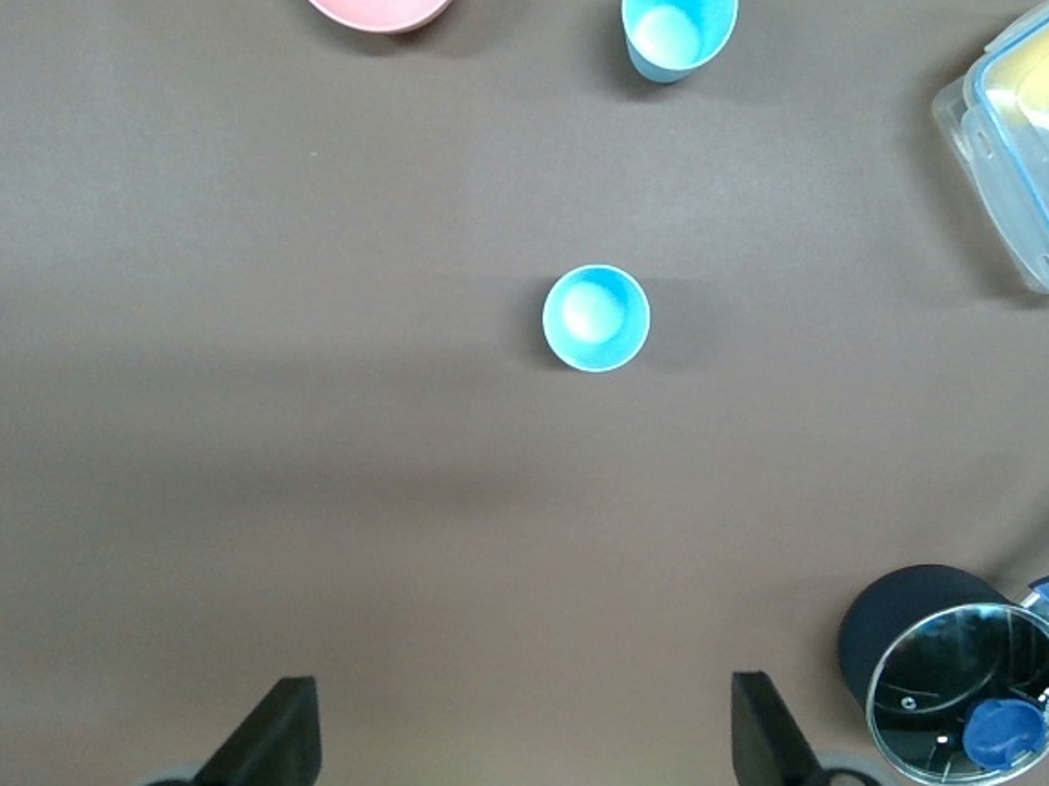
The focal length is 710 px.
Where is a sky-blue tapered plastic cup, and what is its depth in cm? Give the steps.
Pixel: (676, 26)
Edge pixels: (627, 36), (728, 36)
Apparent size = 728 − 627 = 101 px
True size ≈ 7.7 cm
Distance from the camera = focal length × true size ÷ apparent size = 710 × 7.7 ÷ 101 = 54.1 cm
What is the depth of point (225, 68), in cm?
54.1
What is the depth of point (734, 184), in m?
0.559
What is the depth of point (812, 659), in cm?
65.7
